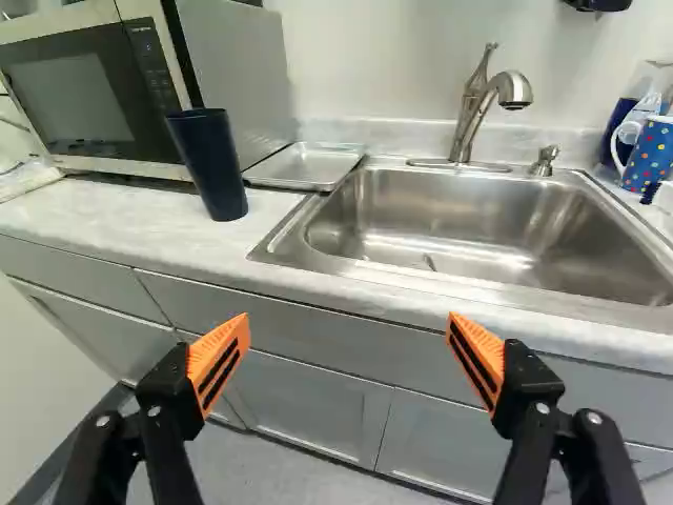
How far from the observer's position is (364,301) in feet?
1.029

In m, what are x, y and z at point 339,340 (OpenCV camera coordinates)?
(-0.011, 0.116, 0.377)

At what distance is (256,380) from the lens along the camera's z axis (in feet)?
1.934

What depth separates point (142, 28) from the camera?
1.197 ft

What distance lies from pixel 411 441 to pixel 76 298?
2.819ft

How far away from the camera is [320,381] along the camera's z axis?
0.488 m

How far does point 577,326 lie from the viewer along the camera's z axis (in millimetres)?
266

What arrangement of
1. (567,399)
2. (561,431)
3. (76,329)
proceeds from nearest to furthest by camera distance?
1. (561,431)
2. (567,399)
3. (76,329)

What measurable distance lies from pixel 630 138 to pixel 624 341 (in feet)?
1.820

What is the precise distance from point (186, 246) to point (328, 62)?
64.1 centimetres

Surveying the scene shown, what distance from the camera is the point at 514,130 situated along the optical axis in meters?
0.649

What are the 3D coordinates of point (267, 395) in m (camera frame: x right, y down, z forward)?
(-0.199, 0.332, 0.630)

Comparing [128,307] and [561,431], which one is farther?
[128,307]

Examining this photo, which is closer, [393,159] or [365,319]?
[365,319]

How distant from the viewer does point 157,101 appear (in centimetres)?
43.3

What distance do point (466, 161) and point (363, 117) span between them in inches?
12.86

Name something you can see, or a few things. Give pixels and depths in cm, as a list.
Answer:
- table [126, 220]: 46.4 cm

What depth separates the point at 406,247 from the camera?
0.726m
